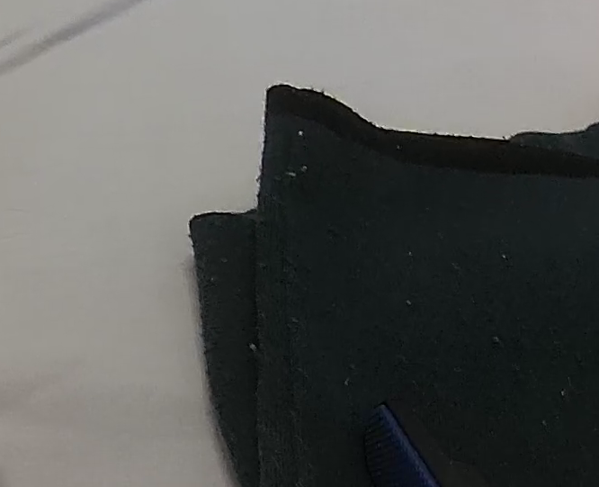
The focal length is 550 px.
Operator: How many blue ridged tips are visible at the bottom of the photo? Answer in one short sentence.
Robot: There is one blue ridged tip visible.
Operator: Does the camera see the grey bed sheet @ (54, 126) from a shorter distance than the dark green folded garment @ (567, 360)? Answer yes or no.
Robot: no
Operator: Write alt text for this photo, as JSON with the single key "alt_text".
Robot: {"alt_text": "A dark folded cloth with bits of lint lying on a pale surface, with a blue gripper tip at the bottom edge."}
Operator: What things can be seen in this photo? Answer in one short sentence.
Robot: A dark folded cloth on a pale surface, with a blue gripper tip at the bottom edge.
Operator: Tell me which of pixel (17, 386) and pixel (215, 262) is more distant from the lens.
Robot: pixel (215, 262)
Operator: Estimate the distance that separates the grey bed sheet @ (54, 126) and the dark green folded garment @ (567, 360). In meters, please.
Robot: It comes to 0.274 m.
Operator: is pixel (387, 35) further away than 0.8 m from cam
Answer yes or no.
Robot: no
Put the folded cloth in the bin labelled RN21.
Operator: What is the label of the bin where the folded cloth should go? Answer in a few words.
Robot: RN21
